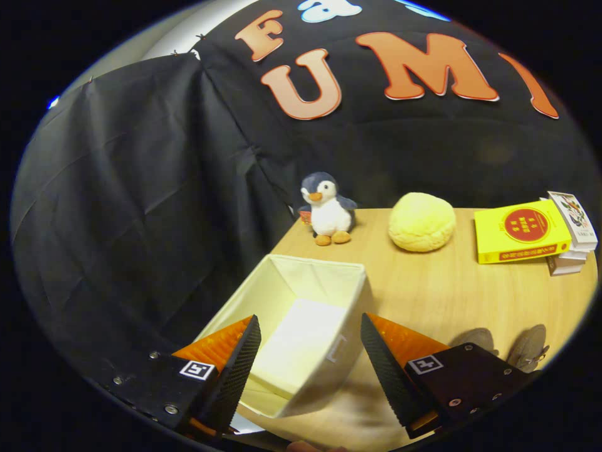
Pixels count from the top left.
From where this photo was taken, how far away is the worktop seen at (x=466, y=295)?
Answer:
Approximately 288 mm
Estimate the distance from the camera to the surface at (x=230, y=307).
Answer:
Approximately 323 mm
Depth of the surface at (x=364, y=239) from the viewer?
Answer:
Approximately 562 mm
How far is the surface at (x=284, y=226) from me, looking through this camera?
Answer:
Approximately 1095 mm
Checking: how far is the surface at (x=435, y=257) from my camera right now?
Answer:
Approximately 405 mm
which one is more distant the surface at (x=249, y=302) or the surface at (x=251, y=223)
Answer:
The surface at (x=251, y=223)
What's the depth of the surface at (x=396, y=261) in this frame?
Answer:
Approximately 451 mm
From the worktop seen at (x=466, y=295), how far is the surface at (x=396, y=261)?
Answer:
Approximately 200 mm
